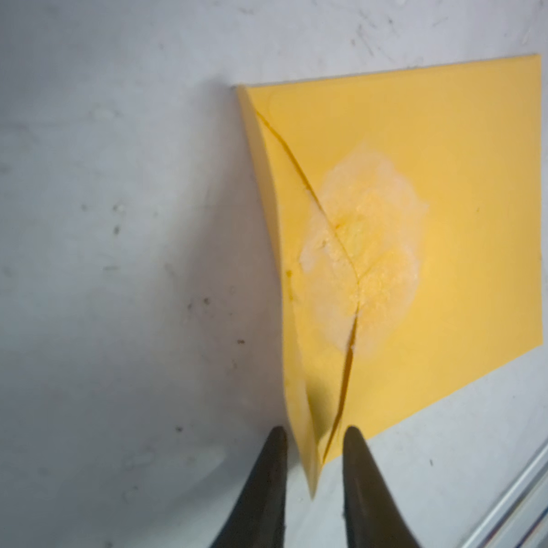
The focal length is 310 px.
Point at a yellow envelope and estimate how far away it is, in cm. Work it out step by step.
Location: (397, 160)
Endpoints: (388, 72), (422, 407)
Size in the image = sqrt((422 - 388)^2 + (407 - 72)^2) = 337 px
Physical size ≈ 10.9 cm
Distance = focal length * physical size / size in the image = 310 * 10.9 / 337 = 10.0 cm
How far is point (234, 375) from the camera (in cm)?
8.9
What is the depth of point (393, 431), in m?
0.117
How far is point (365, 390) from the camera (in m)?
0.105
